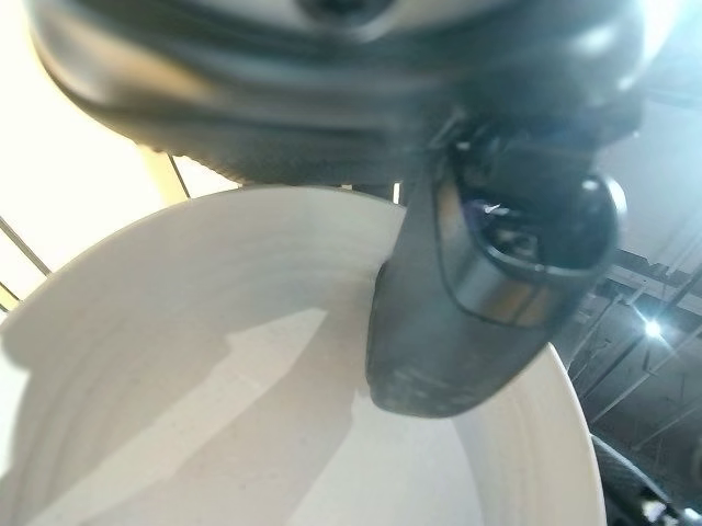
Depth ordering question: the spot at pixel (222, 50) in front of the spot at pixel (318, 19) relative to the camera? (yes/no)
yes
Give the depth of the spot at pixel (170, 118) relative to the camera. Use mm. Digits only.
70
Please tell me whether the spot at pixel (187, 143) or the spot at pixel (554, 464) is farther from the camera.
spot at pixel (554, 464)
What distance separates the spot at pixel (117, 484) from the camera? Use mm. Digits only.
101
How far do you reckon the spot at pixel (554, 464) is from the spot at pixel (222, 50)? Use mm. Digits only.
140
